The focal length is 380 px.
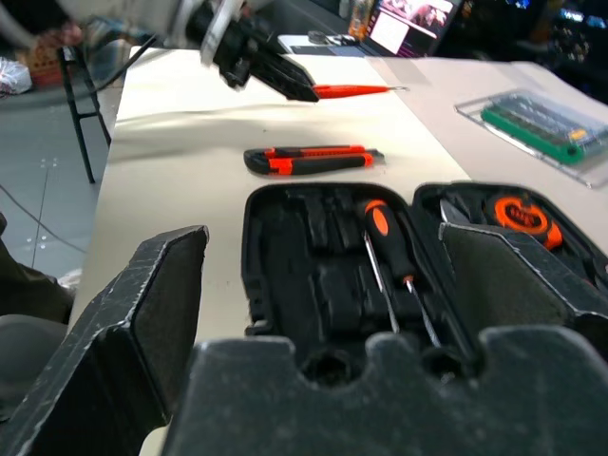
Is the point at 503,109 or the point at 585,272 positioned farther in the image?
the point at 503,109

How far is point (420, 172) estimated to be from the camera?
0.410 m

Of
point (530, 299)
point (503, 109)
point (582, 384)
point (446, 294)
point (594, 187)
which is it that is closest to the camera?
point (582, 384)

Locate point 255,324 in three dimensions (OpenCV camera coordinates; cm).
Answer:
(-2.8, 6.1, 23.2)

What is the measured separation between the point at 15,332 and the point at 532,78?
870mm

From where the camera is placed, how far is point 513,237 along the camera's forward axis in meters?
0.075

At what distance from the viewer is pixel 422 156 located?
17.15 inches

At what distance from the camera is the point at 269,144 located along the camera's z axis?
410mm

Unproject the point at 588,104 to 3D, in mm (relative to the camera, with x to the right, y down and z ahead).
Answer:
(480, -202, 624)

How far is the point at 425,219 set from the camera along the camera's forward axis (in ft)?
1.032

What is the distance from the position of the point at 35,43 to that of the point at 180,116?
0.488 ft

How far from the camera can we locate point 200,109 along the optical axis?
449mm

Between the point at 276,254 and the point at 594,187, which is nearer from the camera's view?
the point at 276,254

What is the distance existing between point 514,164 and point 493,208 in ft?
0.510

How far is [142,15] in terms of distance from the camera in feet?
0.991

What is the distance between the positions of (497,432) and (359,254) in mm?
252

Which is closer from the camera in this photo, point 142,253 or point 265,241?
point 142,253

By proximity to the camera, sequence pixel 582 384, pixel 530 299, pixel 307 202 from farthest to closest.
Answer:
pixel 307 202, pixel 530 299, pixel 582 384

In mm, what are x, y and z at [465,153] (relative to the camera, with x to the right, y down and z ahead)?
(201, -88, 456)

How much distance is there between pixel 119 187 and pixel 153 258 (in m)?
0.293

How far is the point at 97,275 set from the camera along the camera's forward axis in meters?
0.257

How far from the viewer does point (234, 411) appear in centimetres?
4.2

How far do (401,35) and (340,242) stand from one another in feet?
2.651
